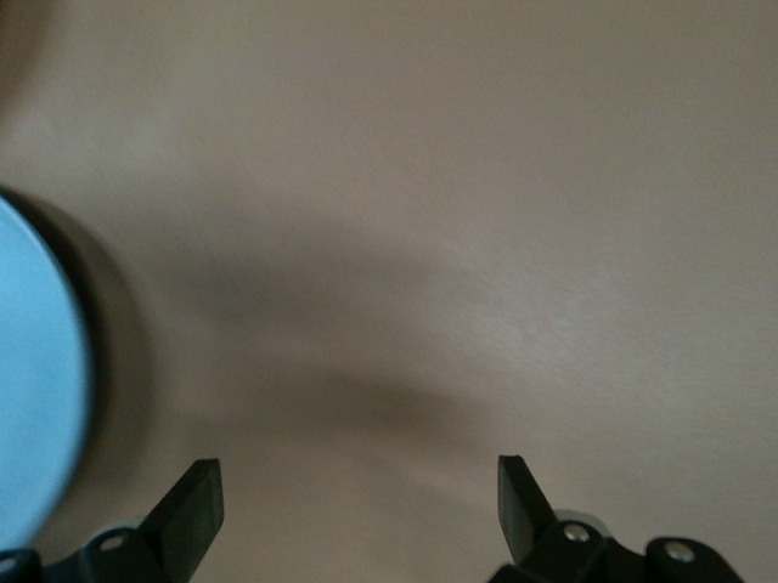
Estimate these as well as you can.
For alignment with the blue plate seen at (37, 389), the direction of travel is left.
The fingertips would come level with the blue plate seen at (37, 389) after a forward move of 6 centimeters.
